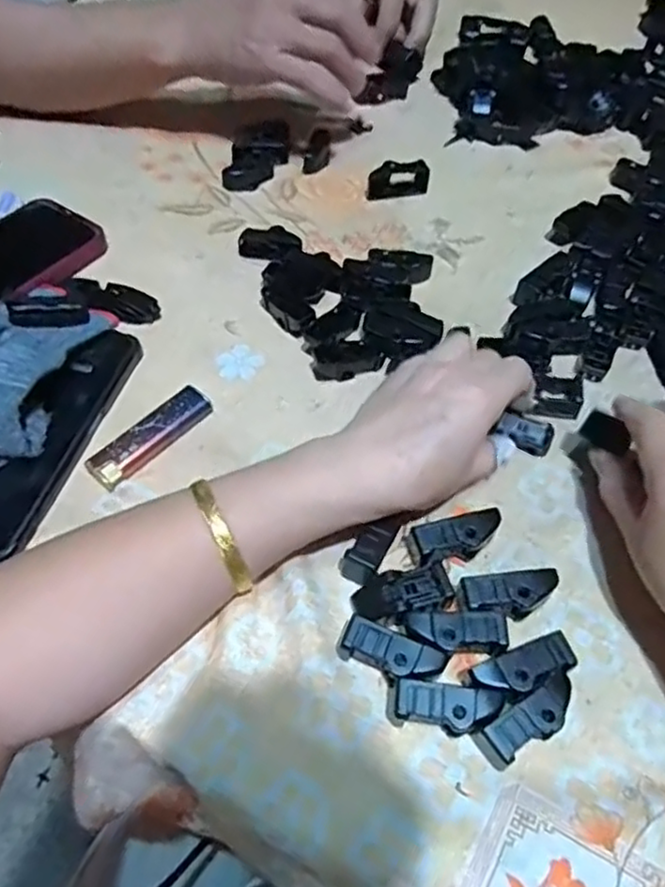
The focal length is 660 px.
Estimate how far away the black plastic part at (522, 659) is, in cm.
31.2
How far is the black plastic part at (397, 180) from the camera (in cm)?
52.1
